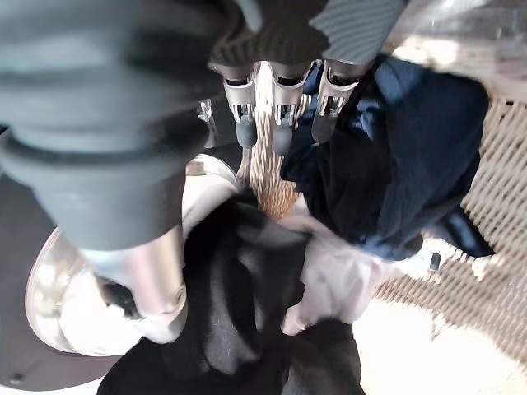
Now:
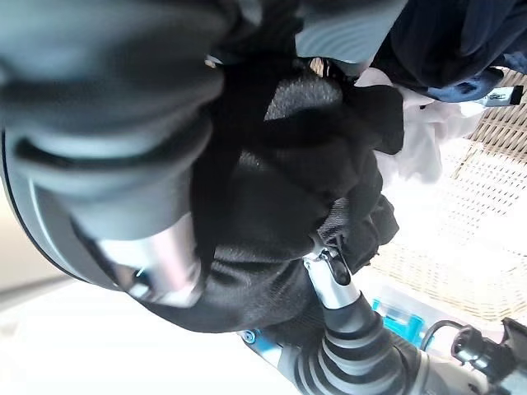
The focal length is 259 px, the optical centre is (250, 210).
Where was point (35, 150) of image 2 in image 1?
on the gripper
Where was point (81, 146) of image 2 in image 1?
on the gripper
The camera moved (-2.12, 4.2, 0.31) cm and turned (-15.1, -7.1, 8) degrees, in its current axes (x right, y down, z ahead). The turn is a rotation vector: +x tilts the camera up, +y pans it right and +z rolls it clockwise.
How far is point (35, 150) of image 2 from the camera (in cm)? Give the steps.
Same point in image 1: it moves with the camera, so can't triangulate
Estimated depth ~ 5.5 cm
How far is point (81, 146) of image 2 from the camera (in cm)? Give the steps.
Same point in image 1: it moves with the camera, so can't triangulate
Estimated depth ~ 5.4 cm
